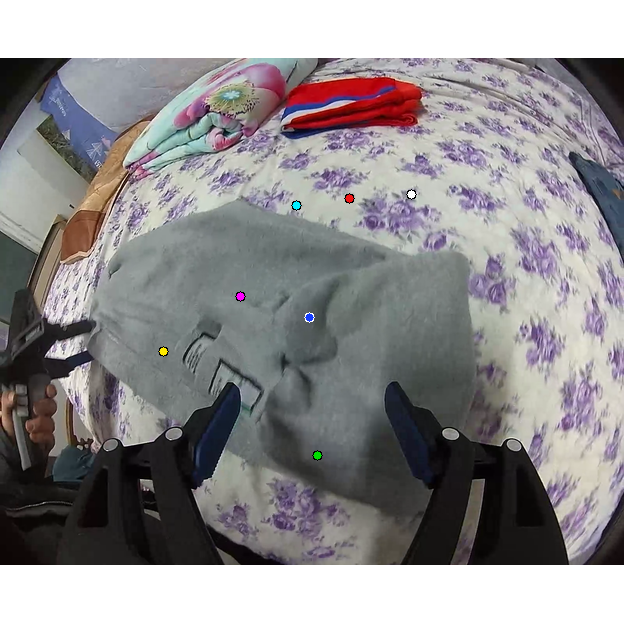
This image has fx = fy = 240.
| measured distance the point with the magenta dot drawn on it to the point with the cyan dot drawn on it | 11.9 centimetres. |
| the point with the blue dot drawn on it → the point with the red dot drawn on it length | 14.4 centimetres. |
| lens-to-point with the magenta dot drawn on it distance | 21.2 centimetres. |
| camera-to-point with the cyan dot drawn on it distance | 24.2 centimetres. |
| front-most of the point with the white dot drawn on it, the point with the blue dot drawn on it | The point with the blue dot drawn on it. |
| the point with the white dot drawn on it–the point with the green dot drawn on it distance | 25.3 centimetres. |
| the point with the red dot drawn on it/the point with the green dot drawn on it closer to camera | The point with the green dot drawn on it. |
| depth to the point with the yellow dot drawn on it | 20.8 centimetres. |
